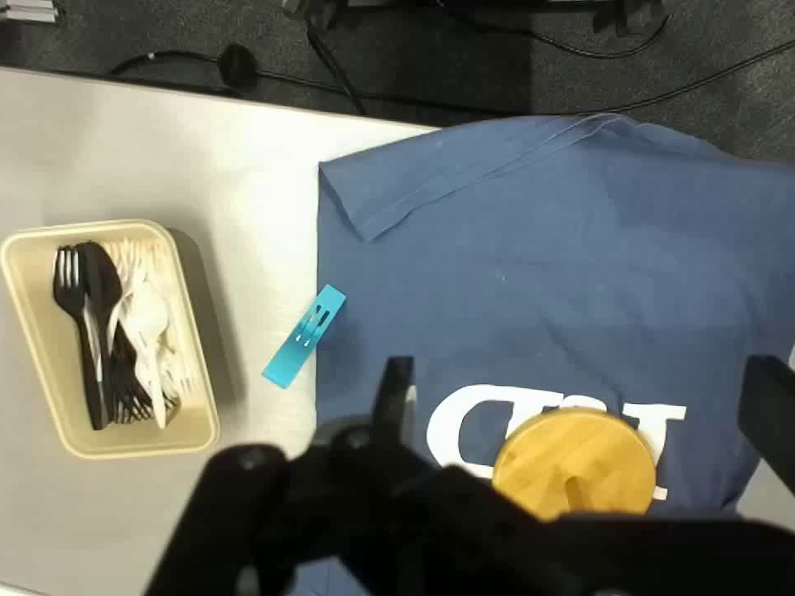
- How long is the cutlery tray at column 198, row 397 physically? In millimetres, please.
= 227
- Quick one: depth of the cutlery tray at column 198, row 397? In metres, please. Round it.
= 0.59
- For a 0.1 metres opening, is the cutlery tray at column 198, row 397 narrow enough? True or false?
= false
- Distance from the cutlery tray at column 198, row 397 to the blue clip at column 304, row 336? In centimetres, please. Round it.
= 17
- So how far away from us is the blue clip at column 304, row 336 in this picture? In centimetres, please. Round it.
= 50
